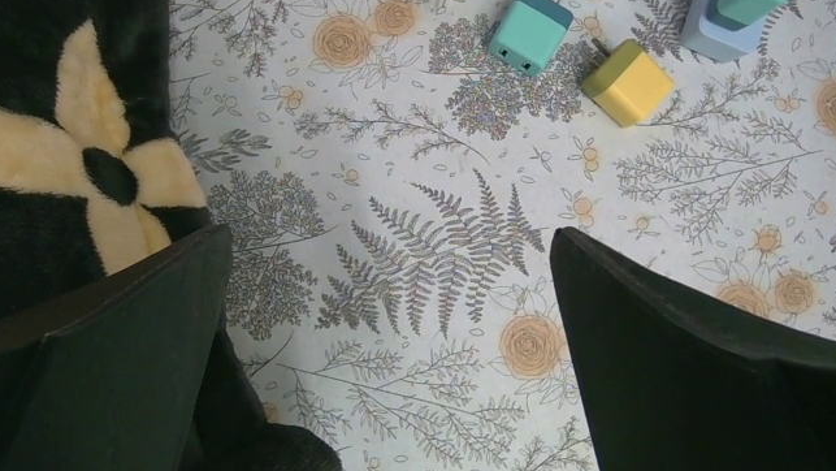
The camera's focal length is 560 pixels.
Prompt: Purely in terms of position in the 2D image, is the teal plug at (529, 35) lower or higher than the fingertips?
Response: higher

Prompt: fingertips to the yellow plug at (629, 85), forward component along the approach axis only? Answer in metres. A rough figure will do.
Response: approx. 0.19 m

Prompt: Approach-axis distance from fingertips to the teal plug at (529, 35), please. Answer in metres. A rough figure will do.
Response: approx. 0.22 m

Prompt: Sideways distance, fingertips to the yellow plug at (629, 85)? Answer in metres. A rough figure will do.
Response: right by 0.15 m

